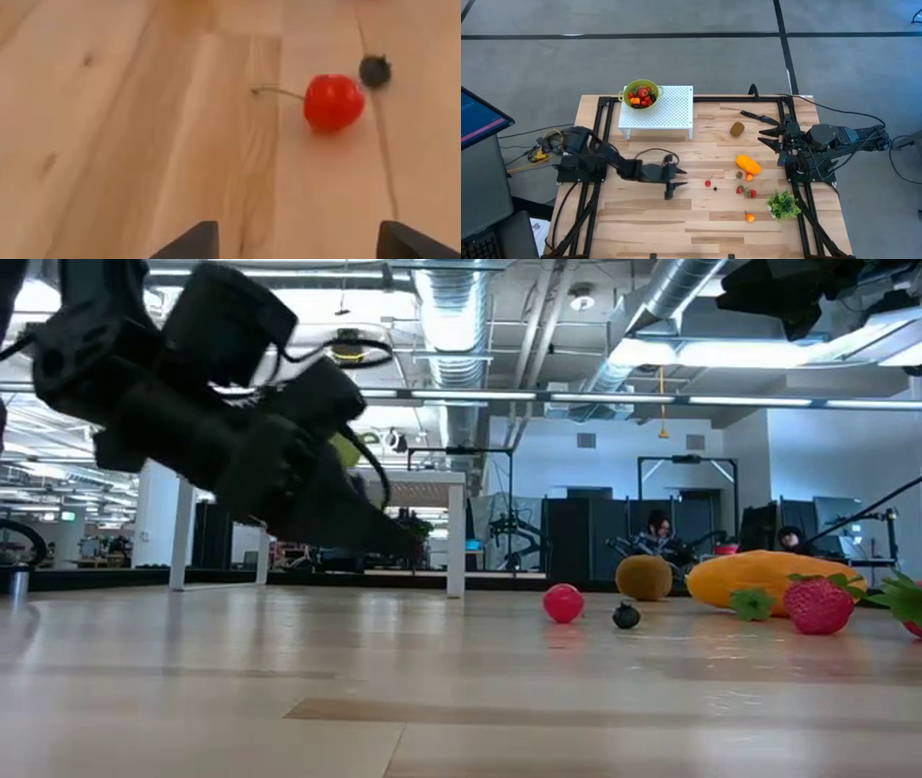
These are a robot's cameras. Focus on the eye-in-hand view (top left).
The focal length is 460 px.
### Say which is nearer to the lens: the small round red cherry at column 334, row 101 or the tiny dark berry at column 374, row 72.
the small round red cherry

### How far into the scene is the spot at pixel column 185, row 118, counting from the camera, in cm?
21 centimetres

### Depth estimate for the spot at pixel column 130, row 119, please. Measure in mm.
209 millimetres

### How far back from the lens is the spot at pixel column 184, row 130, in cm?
20 centimetres

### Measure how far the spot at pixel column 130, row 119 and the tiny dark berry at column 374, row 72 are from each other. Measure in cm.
12 centimetres

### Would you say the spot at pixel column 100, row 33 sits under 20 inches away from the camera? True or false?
true

